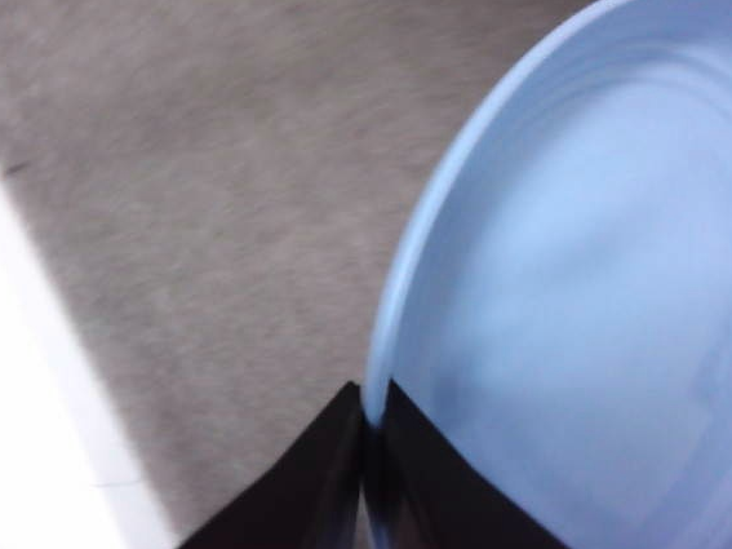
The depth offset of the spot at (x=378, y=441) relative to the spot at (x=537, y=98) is -2 centimetres.
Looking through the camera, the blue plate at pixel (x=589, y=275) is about 15 centimetres away.
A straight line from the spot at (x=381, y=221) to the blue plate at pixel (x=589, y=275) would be 11 centimetres long.
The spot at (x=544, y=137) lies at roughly 13 centimetres from the camera.
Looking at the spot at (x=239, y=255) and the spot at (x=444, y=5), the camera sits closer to the spot at (x=239, y=255).
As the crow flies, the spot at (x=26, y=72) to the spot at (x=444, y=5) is 19 centimetres.
